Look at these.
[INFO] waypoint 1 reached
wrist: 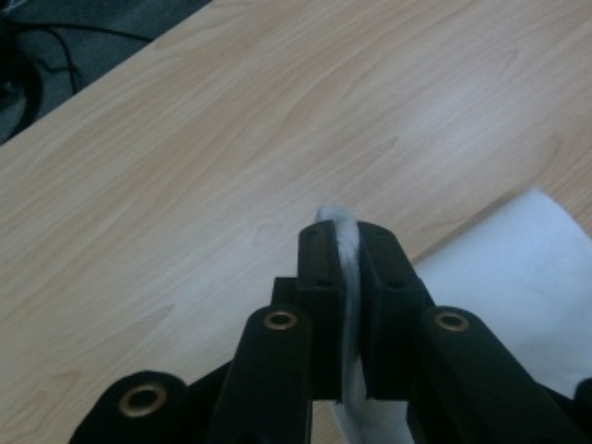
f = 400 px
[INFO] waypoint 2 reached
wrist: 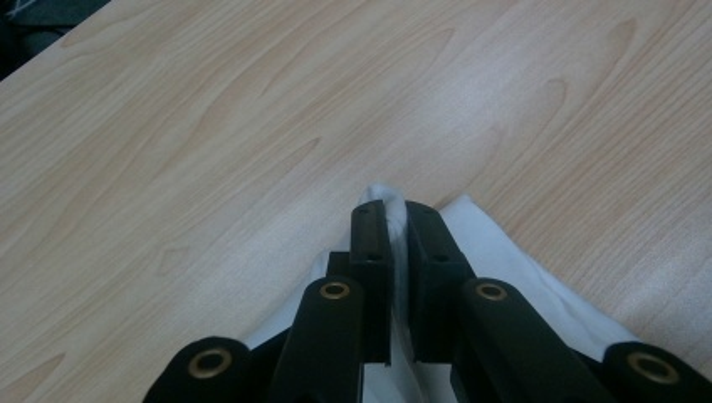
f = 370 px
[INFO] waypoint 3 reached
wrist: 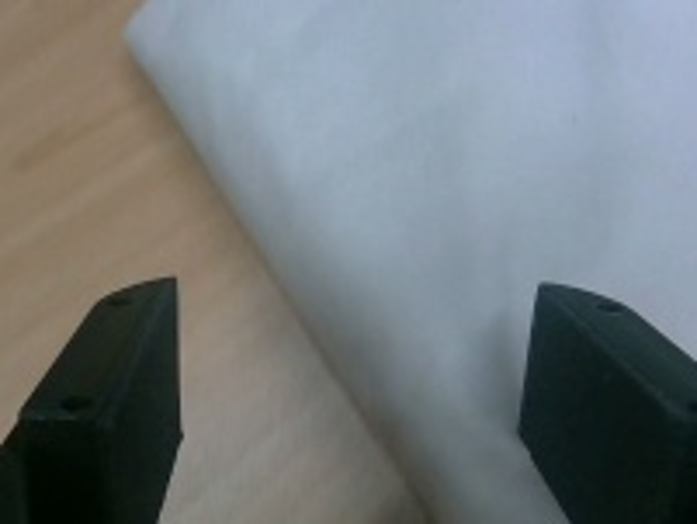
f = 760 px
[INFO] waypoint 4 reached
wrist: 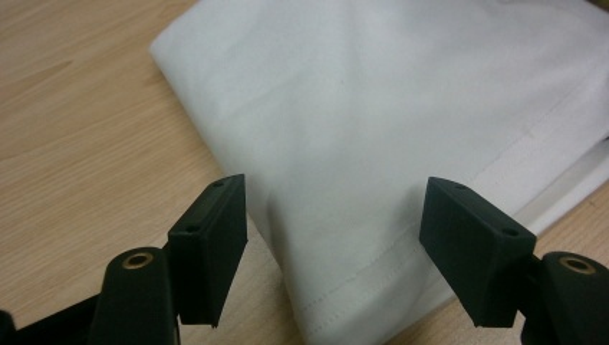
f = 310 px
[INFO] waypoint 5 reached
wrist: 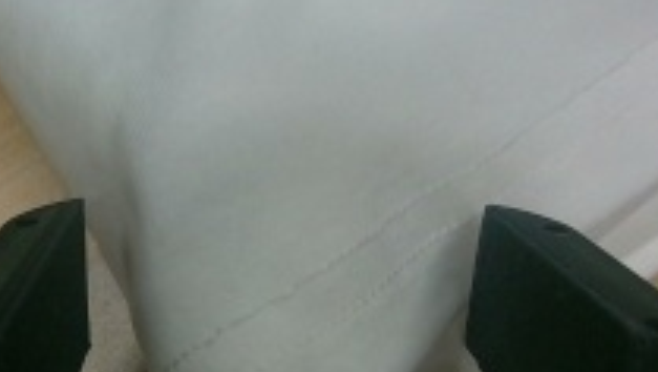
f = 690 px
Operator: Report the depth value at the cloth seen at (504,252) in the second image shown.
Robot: about 0.152 m
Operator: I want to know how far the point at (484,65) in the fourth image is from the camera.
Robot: about 0.133 m
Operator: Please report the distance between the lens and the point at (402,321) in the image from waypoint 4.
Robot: about 0.092 m
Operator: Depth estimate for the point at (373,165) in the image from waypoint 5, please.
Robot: about 0.108 m
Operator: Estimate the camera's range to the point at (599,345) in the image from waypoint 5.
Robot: about 0.073 m
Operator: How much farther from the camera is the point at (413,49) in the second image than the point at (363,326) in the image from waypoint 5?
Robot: 0.110 m
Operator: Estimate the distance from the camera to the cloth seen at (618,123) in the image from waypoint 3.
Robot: about 0.156 m
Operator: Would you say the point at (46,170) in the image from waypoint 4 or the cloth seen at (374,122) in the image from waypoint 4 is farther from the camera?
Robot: the point at (46,170) in the image from waypoint 4
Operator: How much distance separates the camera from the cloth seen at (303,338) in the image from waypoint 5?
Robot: about 0.094 m
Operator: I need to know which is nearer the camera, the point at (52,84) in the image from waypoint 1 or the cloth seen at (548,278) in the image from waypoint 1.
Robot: the cloth seen at (548,278) in the image from waypoint 1
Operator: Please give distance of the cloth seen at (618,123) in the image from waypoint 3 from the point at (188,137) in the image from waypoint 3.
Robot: about 0.097 m
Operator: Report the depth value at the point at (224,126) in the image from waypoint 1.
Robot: about 0.286 m
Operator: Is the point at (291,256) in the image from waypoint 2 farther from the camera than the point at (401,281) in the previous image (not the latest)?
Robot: yes
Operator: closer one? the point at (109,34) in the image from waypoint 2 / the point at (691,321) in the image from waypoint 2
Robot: the point at (691,321) in the image from waypoint 2
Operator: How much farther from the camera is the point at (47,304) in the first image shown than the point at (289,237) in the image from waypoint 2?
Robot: 0.085 m
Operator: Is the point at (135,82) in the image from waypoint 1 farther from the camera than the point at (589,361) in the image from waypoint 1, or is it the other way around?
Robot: the point at (135,82) in the image from waypoint 1
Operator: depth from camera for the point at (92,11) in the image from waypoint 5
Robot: about 0.119 m
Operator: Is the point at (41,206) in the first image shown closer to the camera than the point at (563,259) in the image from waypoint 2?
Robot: no
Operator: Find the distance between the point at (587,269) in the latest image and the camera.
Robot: about 0.080 m
